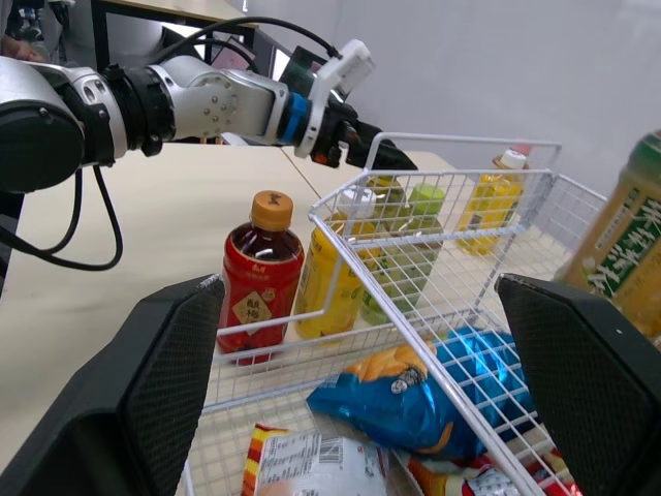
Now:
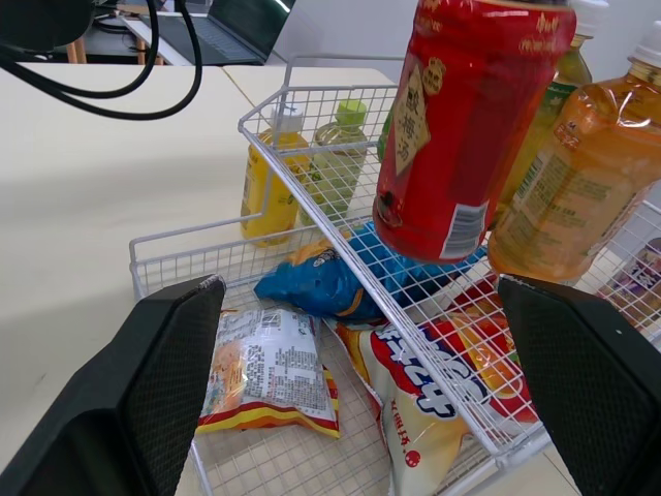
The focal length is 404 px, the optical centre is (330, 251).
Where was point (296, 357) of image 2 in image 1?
out of view
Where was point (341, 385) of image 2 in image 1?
out of view
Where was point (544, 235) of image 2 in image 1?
out of view
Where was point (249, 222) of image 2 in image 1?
[305, 317]
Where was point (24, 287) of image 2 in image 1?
[48, 381]
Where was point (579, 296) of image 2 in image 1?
on the gripper
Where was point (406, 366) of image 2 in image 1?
out of view
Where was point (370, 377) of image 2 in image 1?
out of view
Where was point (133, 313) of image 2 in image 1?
on the gripper
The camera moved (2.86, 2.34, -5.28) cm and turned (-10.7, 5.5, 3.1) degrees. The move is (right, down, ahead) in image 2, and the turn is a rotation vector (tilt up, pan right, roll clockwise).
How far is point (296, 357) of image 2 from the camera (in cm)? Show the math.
Match in image 1: out of view, so can't triangulate
Depth: about 30.8 cm
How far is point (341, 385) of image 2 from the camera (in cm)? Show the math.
Match in image 1: out of view, so can't triangulate
Depth: about 33.9 cm
